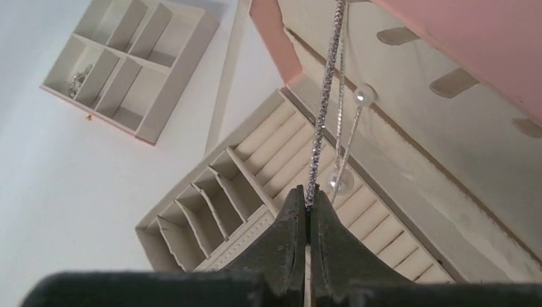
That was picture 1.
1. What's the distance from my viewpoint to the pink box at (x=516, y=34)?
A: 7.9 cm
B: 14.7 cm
A
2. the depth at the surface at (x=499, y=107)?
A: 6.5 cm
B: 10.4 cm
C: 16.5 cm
B
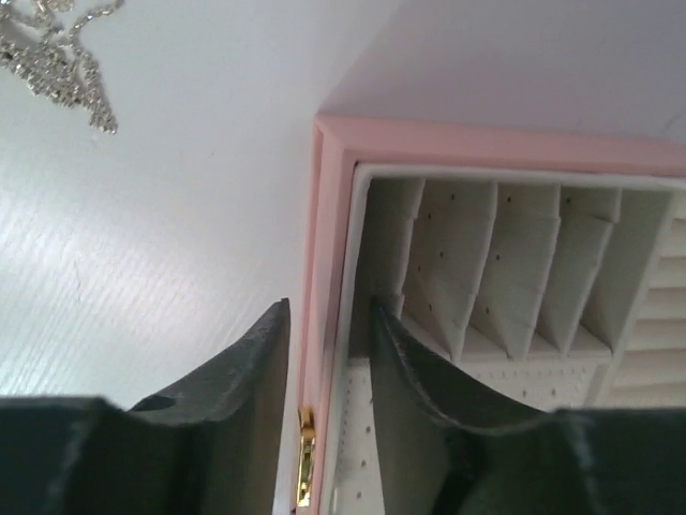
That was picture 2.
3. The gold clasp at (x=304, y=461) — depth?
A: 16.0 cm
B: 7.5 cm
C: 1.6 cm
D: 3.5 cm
A
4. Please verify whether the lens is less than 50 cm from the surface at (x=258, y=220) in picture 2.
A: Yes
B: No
A
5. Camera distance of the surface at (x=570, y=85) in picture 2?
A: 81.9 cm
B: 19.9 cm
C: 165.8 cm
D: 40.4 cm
B
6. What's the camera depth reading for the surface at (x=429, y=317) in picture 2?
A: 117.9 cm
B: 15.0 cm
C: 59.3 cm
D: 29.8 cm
B
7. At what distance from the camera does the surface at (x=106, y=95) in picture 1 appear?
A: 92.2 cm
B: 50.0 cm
B
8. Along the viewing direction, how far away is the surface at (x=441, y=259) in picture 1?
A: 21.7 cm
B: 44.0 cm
A
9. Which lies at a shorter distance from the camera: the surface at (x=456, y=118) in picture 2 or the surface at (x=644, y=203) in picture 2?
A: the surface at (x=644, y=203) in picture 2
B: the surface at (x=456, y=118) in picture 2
A
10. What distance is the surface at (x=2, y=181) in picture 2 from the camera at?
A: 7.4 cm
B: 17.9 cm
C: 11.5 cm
B
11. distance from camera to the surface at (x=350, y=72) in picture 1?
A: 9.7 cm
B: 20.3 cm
B
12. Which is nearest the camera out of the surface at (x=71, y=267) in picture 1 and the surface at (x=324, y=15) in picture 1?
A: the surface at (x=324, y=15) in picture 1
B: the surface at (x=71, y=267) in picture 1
A
